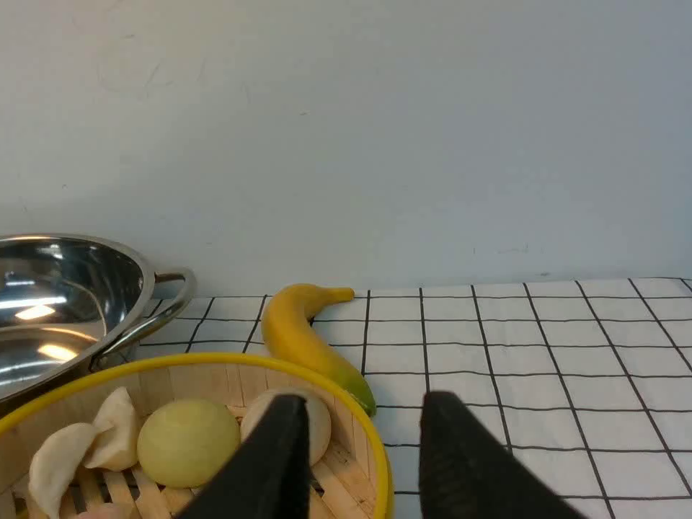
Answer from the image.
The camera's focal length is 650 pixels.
Prompt: Report the point-to-point distance between the surface at (x=603, y=392) and the surface at (x=664, y=205).
Options: 8.5 in | 17.8 in | 4.1 in | 37.3 in
Response: 8.5 in

Prompt: Give an estimate of the distance between the surface at (x=34, y=196) and the surface at (x=684, y=231).
Options: 22.9 in | 10.8 in
Response: 22.9 in

Prompt: Guess how far the surface at (x=664, y=205) is from the lens.
Options: 105.9 in | 49.4 in | 23.0 in | 227.2 in
Response: 23.0 in

Prompt: is the surface at (x=34, y=196) closer than 30 in to the camera
Options: No | Yes
Response: Yes

Prompt: Estimate the distance from the camera to the surface at (x=603, y=392).
Options: 18.0 in | 34.4 in
Response: 18.0 in

Prompt: Need depth of the surface at (x=526, y=482) from the camera.
Options: 3.3 in | 4.8 in | 7.0 in
Response: 3.3 in

Prompt: In this picture, how far from the camera is the surface at (x=524, y=122)?
Options: 35.0 in | 56.1 in | 90.2 in | 21.8 in
Response: 21.8 in

